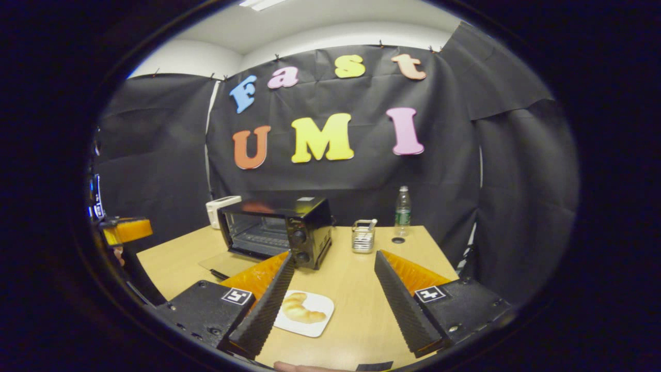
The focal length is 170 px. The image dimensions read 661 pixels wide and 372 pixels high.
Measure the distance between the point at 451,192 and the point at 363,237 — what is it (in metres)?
0.591

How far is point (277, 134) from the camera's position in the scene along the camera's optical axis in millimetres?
948

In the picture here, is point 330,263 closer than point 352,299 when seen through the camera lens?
No

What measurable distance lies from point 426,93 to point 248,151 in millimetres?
1218

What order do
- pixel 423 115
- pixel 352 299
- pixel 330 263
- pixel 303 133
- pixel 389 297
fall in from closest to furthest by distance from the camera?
1. pixel 389 297
2. pixel 352 299
3. pixel 330 263
4. pixel 423 115
5. pixel 303 133

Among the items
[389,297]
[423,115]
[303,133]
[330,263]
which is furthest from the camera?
[303,133]

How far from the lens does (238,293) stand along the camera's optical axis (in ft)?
0.212

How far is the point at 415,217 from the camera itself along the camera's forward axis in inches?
30.82

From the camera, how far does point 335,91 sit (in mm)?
855

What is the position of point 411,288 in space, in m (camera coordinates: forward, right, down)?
(0.079, 0.051, 0.071)

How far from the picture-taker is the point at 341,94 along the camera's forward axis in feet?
2.790

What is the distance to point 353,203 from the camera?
0.863 metres

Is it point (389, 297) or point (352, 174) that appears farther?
point (352, 174)

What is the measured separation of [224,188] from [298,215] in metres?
0.995

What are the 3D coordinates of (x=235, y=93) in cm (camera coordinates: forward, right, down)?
(100.0, -80.8, -92.3)

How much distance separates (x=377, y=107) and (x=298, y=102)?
1.611 feet

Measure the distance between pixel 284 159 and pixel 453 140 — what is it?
997mm

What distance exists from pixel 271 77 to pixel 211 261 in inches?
53.30

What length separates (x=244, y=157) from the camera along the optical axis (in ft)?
3.323

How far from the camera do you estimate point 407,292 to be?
2.90 inches

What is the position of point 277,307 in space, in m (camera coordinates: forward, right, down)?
(0.082, -0.037, 0.091)

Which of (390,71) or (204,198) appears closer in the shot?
(390,71)

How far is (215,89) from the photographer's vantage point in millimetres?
985
